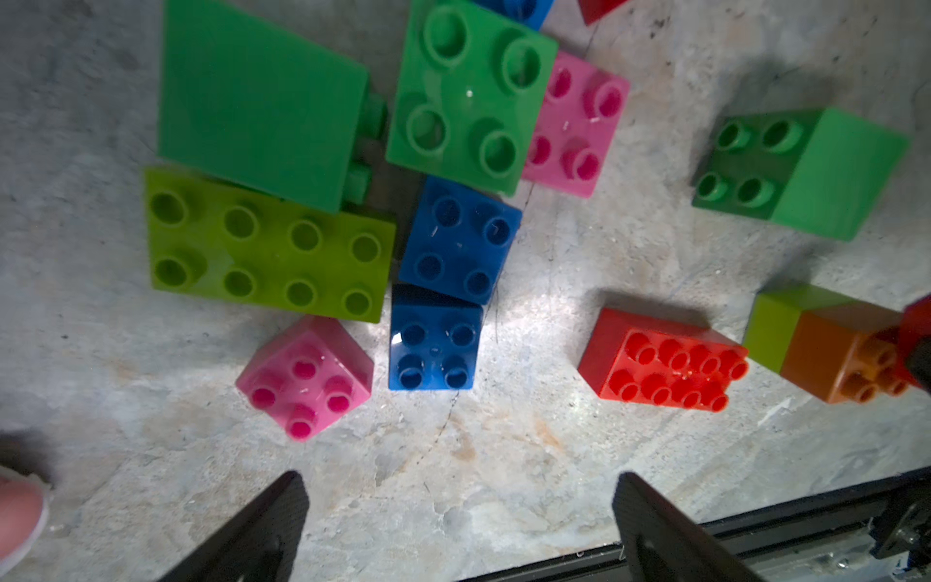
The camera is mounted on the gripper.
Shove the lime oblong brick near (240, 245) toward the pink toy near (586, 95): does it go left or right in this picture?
right

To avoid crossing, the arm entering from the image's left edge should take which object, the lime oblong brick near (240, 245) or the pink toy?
the lime oblong brick

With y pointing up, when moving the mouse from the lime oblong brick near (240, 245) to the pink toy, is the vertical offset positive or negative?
positive

